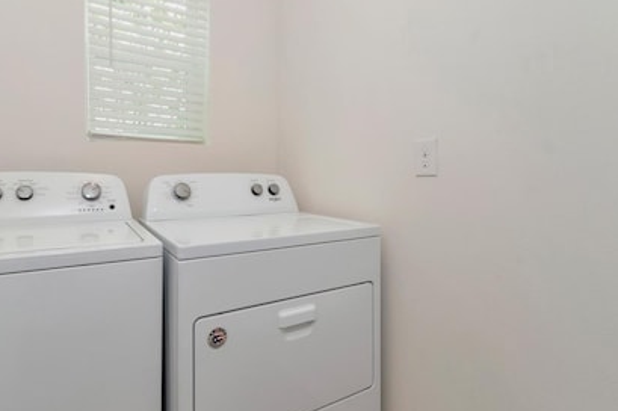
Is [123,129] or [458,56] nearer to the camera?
[458,56]

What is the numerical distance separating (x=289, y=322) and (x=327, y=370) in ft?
0.76

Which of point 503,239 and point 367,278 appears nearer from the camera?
point 503,239

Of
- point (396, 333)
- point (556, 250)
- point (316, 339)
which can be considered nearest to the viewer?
point (556, 250)

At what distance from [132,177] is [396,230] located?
44.3 inches

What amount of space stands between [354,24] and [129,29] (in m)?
0.97

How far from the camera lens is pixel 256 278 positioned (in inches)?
36.9

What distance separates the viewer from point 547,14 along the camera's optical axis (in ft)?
2.78

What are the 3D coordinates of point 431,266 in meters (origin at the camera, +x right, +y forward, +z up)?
(0.36, 1.16, -0.17)

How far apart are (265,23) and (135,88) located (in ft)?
2.64

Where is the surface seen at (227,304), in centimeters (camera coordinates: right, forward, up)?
(-22, 89, -24)

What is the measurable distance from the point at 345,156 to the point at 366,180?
0.15 m

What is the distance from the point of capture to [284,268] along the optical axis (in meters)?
0.99

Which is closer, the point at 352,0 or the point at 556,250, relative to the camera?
the point at 556,250

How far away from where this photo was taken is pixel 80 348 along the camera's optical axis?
29.1 inches

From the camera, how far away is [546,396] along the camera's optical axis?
969 mm

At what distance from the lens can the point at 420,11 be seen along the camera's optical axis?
3.63 ft

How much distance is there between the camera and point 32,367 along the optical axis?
0.69 m

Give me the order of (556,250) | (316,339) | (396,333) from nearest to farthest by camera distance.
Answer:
(556,250) → (316,339) → (396,333)

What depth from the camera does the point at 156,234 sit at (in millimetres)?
982

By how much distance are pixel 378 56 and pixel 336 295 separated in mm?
844

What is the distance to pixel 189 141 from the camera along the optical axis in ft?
5.26

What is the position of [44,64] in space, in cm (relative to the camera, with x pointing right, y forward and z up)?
(-106, 120, 56)
